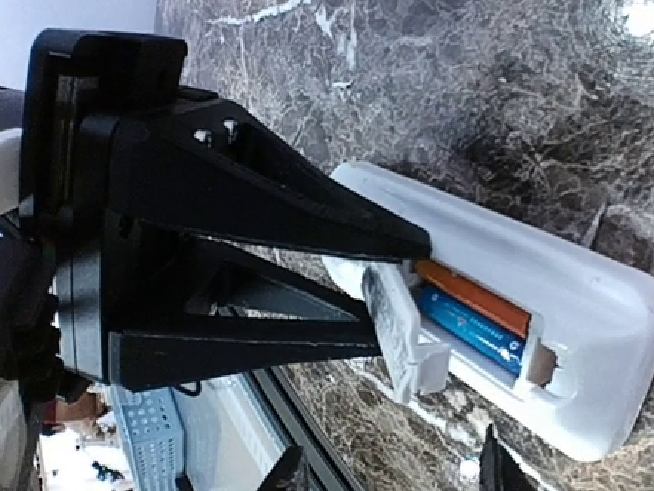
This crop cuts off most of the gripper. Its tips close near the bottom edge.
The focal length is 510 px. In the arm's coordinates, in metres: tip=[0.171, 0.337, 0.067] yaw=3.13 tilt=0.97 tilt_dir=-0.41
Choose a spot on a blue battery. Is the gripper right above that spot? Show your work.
Blue battery: pixel (473, 328)
Where the gripper would land: (517, 410)
Error right in the image ~ -0.017 m
Error up in the image ~ 0.017 m
Image right, in the arm's axes = (cos(yaw), sin(yaw)) = (cos(3.13), sin(3.13)) = (-1.000, 0.012)
Image up, in the arm's axes = (-sin(yaw), cos(yaw)) = (-0.012, -1.000)
Move = error right * image right + error up * image up = -0.017 * (-1.000, 0.012) + 0.017 * (-0.012, -1.000) = (0.017, -0.017) m
New position = tip + move = (0.171, 0.337) + (0.017, -0.017) = (0.188, 0.320) m
Distance to move = sqrt(0.017**2 + (-0.017)**2) = 0.024 m
Lined up (within 0.02 m)? 0.024 >= 0.02, so no
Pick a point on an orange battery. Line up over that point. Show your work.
Orange battery: pixel (481, 298)
Where the gripper would land: (517, 410)
Error right in the image ~ -0.015 m
Error up in the image ~ 0.026 m
Image right, in the arm's axes = (cos(yaw), sin(yaw)) = (cos(3.13), sin(3.13)) = (-1.000, 0.012)
Image up, in the arm's axes = (-sin(yaw), cos(yaw)) = (-0.012, -1.000)
Move = error right * image right + error up * image up = -0.015 * (-1.000, 0.012) + 0.026 * (-0.012, -1.000) = (0.015, -0.026) m
New position = tip + move = (0.171, 0.337) + (0.015, -0.026) = (0.186, 0.311) m
Distance to move = sqrt(0.015**2 + (-0.026)**2) = 0.030 m
Lined up to begin with (within 0.02 m)? 0.030 >= 0.02, so no
